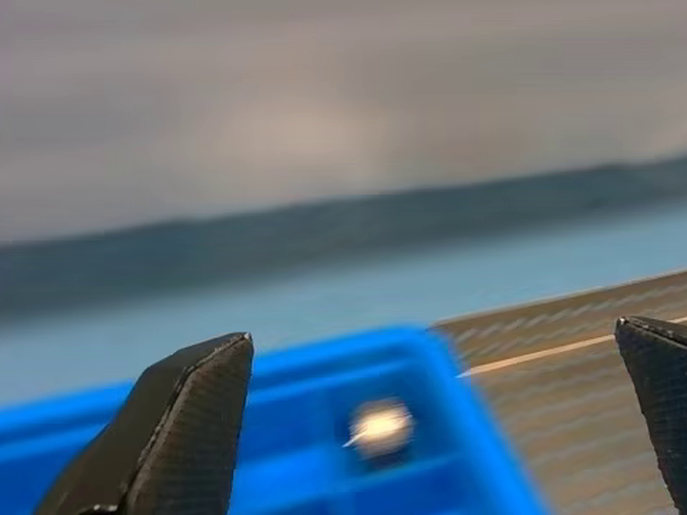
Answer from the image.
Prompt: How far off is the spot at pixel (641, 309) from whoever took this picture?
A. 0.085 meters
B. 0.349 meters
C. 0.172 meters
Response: B.

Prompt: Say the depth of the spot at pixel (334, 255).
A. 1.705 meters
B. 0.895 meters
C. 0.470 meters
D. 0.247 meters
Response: C.

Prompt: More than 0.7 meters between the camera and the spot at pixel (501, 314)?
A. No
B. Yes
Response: A.

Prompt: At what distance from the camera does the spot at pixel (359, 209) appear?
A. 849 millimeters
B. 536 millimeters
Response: B.

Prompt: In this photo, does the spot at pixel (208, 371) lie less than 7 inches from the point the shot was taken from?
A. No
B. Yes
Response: B.

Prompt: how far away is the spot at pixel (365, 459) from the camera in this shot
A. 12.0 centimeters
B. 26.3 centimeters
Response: B.

